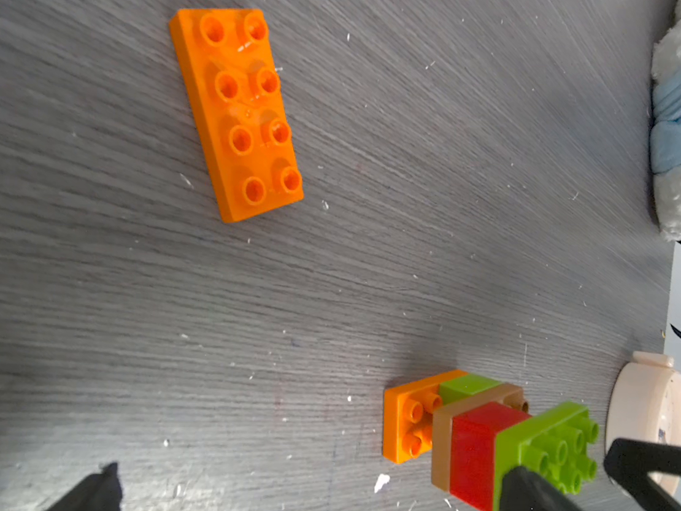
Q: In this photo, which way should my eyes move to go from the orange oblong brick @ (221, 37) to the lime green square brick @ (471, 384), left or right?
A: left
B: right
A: B
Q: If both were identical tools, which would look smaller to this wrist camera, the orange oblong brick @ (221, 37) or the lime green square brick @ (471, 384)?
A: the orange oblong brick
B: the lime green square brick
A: B
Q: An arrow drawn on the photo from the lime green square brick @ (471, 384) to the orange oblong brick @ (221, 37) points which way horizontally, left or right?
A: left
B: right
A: A
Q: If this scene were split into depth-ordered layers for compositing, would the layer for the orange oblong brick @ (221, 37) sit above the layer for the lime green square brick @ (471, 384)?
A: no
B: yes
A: B
